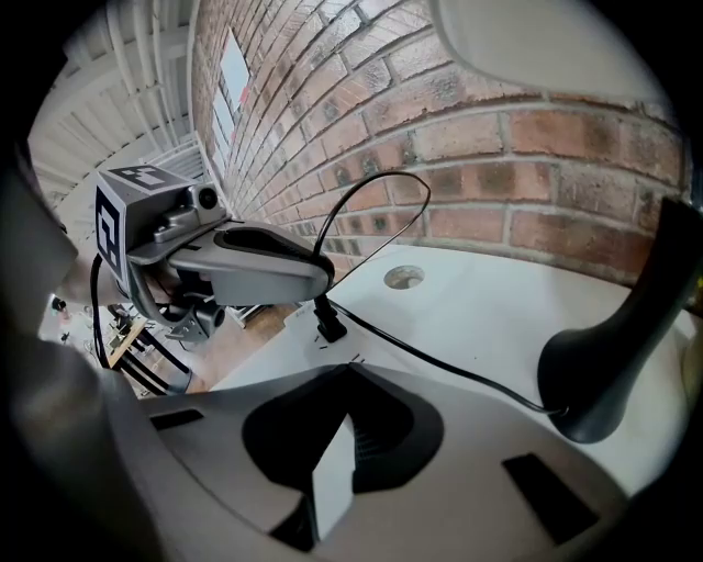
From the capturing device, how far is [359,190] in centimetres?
30.4

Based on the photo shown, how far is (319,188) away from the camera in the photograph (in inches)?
15.01

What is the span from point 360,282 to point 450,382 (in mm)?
178

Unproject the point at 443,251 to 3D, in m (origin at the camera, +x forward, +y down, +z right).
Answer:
(0.244, -0.042, 0.150)

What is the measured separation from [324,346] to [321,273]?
0.106 meters

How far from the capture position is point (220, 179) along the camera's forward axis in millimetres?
1134

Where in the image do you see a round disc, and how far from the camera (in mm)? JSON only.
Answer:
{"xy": [403, 277], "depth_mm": 259}

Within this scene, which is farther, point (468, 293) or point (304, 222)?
point (304, 222)

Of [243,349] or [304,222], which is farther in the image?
[243,349]

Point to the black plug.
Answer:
(325, 318)

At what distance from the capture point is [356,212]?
0.349m

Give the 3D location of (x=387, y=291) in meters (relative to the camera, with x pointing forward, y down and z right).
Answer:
(0.215, 0.018, 0.049)

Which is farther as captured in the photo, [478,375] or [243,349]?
[243,349]

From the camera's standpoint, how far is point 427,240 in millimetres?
269

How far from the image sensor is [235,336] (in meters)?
1.477

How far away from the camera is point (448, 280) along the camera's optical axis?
191 millimetres

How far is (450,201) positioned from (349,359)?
24.3 cm

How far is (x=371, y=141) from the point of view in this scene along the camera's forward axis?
22.2 cm
